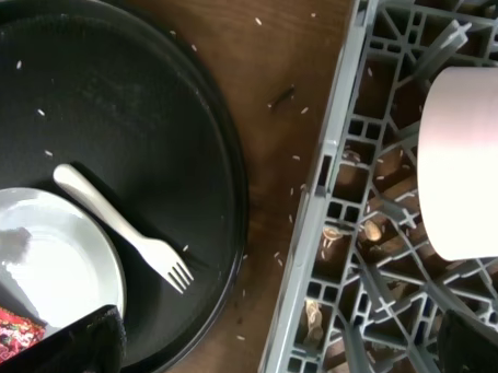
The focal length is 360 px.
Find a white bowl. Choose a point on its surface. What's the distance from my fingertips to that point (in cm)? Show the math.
Where the fingertips would meet: at (275, 326), depth ≈ 9.5 cm
White bowl: at (493, 164), depth ≈ 17.0 cm
Ahead = object depth - fingertip depth = 17.0 - 9.5 = 7.5 cm
Right of the fingertips ≈ 10.5 cm
Down from the fingertips ≈ -5.0 cm
Total distance = √(ahead² + right² + down²) = √(7.5² + 10.5² + (-5.0)²) = 13.8 cm
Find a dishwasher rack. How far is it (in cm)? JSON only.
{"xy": [314, 234], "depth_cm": 20.6}
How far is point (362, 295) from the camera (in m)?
0.290
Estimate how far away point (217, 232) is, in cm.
31.1
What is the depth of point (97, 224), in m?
0.318
